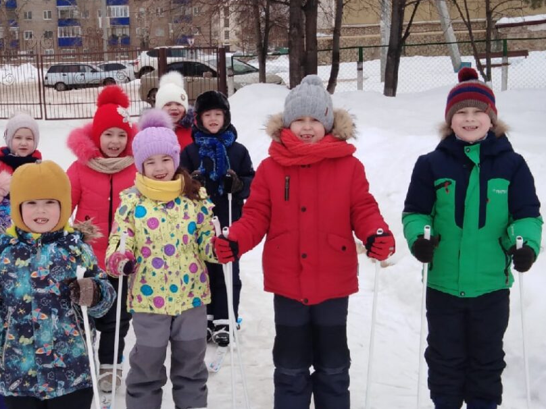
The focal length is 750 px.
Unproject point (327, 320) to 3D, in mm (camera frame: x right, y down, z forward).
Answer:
(268, 586, 3905)

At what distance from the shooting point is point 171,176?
159 inches

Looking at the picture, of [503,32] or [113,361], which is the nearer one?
[113,361]

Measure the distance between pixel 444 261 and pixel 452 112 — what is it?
759 mm

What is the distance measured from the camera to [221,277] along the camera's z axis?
5.42m

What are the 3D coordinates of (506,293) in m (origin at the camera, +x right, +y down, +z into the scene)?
(1.16, 0.44, 3.97)

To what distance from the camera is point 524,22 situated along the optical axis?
2526cm

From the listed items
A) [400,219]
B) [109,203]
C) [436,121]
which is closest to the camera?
[109,203]

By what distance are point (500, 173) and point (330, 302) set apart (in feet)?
3.46

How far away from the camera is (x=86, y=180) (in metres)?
4.73

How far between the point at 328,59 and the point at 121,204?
2186cm

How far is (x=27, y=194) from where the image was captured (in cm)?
300

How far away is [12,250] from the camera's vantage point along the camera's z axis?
306 centimetres

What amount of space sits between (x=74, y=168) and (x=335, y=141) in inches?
74.4

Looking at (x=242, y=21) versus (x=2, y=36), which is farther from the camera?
(x=2, y=36)

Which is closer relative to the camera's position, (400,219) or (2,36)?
(400,219)

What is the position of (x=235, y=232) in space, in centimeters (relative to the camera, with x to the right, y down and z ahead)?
(-19, 14, 385)

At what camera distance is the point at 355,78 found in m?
20.8

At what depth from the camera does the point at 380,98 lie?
44.2 feet

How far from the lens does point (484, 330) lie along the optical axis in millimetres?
3957

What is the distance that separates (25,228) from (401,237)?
4943 millimetres

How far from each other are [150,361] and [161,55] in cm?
1323

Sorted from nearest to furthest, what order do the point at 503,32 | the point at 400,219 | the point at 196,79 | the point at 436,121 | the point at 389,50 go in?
the point at 400,219
the point at 436,121
the point at 389,50
the point at 196,79
the point at 503,32
